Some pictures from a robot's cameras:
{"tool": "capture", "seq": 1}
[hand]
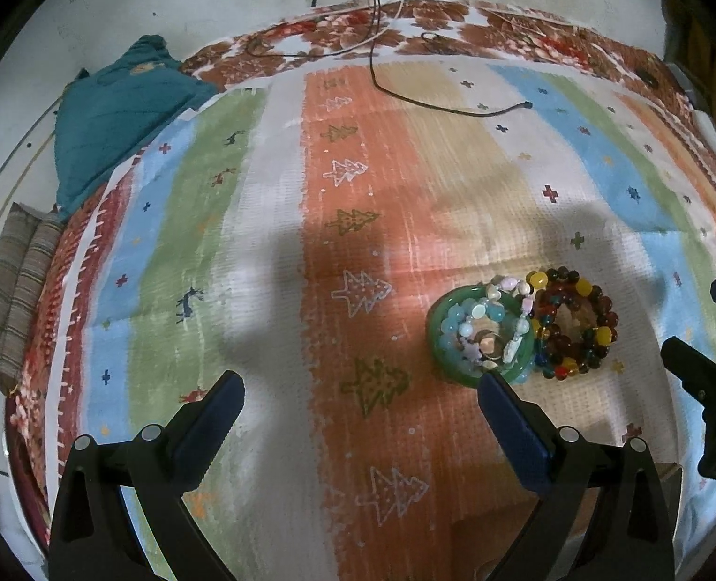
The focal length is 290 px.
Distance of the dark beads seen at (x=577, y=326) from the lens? 166mm.
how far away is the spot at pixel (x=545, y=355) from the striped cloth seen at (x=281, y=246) 209mm.
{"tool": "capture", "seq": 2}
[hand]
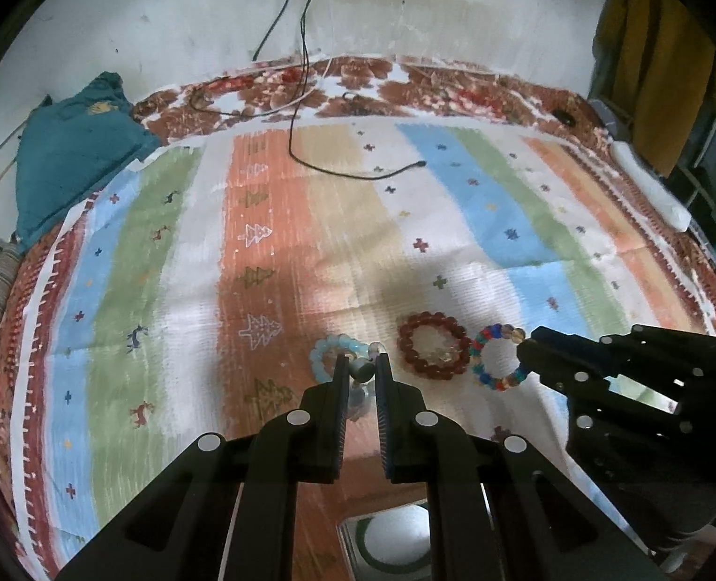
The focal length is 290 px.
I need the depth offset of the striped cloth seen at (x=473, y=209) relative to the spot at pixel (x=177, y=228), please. 51mm.
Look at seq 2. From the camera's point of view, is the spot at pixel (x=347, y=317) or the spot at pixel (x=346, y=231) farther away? The spot at pixel (x=346, y=231).
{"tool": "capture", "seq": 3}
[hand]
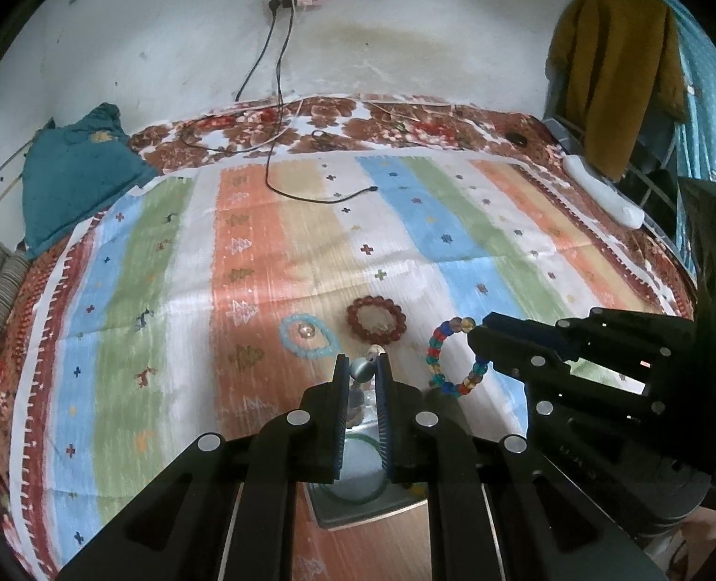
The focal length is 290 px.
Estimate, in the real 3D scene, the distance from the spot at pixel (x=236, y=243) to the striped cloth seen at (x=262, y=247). 46mm.
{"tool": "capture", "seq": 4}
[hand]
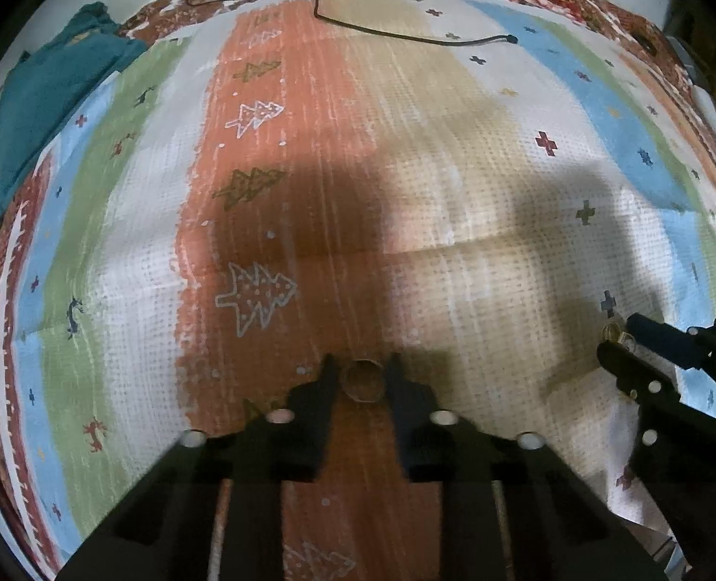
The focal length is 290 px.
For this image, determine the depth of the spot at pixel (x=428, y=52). 175mm.
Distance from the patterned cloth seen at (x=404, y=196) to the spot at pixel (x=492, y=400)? 105mm.
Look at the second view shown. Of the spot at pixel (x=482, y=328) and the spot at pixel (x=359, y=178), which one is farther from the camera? The spot at pixel (x=359, y=178).
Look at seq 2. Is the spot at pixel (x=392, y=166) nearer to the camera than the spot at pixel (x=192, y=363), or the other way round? The spot at pixel (x=192, y=363).
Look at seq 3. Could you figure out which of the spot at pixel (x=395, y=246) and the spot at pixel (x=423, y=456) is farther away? The spot at pixel (x=395, y=246).
